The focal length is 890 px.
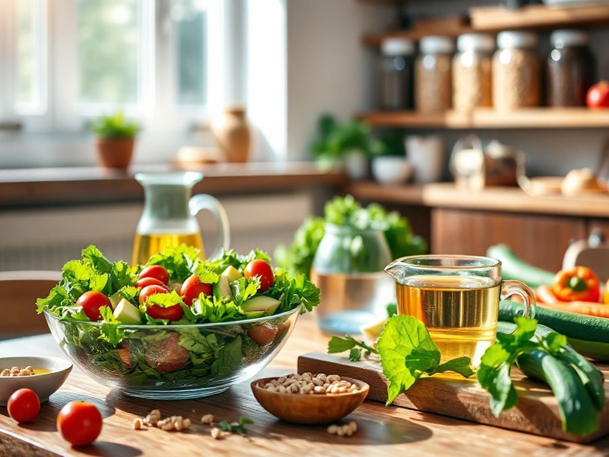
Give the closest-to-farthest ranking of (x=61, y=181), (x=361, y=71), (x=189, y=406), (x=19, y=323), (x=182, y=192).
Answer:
(x=189, y=406), (x=182, y=192), (x=19, y=323), (x=61, y=181), (x=361, y=71)

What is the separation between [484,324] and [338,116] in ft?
8.90

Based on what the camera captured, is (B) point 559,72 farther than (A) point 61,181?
Yes

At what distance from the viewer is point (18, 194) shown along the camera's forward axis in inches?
97.7

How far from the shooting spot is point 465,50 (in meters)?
3.29

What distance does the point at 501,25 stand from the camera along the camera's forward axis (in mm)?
3181

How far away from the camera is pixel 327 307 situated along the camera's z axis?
1363 millimetres

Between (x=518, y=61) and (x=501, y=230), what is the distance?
60 cm

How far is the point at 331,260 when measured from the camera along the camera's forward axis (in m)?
1.34

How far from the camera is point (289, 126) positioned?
3.45 metres

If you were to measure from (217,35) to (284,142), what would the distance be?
0.50 metres

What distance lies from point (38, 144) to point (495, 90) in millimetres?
1630

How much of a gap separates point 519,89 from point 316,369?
2.28 metres

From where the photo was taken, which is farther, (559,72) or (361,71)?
(361,71)

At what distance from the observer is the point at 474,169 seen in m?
3.20

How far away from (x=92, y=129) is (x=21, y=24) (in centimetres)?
41

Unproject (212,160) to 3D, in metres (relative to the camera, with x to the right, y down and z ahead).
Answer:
(-0.32, -0.24, 3.11)

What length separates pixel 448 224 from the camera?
3.22m

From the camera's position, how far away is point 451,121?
3340 mm

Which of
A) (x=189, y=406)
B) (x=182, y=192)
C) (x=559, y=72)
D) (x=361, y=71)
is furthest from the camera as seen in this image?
(x=361, y=71)

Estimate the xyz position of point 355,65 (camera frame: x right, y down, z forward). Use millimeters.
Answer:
(213, -683, 3704)

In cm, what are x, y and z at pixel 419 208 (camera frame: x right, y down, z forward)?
(46, -8, 352)

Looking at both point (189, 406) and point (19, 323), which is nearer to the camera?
point (189, 406)
